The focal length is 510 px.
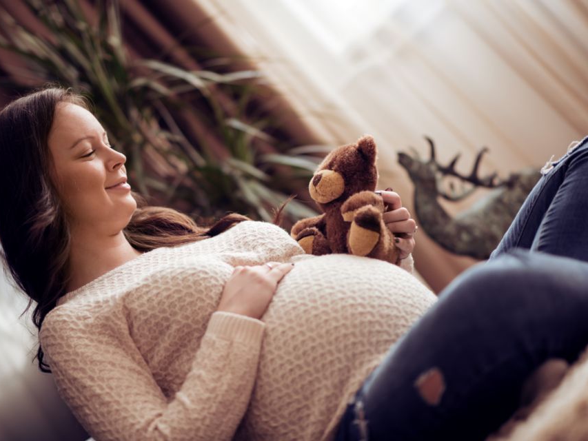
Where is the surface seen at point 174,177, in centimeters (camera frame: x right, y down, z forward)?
(-44, -16, 187)

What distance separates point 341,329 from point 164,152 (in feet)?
3.91

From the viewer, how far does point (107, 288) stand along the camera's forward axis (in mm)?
842

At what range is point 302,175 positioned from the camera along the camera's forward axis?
5.58ft

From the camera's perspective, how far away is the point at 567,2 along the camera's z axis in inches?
65.2

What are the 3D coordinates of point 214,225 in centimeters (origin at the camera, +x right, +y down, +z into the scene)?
(-17, 1, 111)

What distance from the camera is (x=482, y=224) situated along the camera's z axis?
5.20ft

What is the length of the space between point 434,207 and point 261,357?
1.04 metres

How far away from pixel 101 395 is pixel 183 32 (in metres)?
1.59

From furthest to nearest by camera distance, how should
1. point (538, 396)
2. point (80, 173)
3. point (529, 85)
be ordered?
point (529, 85) > point (80, 173) > point (538, 396)

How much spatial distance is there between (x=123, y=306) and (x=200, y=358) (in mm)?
170

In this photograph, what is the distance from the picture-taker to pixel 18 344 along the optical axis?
3.51ft

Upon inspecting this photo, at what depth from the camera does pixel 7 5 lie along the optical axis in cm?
183

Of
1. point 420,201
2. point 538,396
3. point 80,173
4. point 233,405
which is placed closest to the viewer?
point 538,396

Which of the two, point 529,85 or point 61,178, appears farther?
point 529,85

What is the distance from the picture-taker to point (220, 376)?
685 mm

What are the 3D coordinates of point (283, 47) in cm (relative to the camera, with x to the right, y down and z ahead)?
(-4, -65, 194)

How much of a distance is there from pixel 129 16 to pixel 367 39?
925 mm

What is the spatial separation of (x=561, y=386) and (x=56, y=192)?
0.82m

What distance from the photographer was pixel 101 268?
94cm

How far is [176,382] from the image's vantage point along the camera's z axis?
2.56ft

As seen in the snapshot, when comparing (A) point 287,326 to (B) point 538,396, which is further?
(A) point 287,326

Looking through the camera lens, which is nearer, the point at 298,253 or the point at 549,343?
the point at 549,343
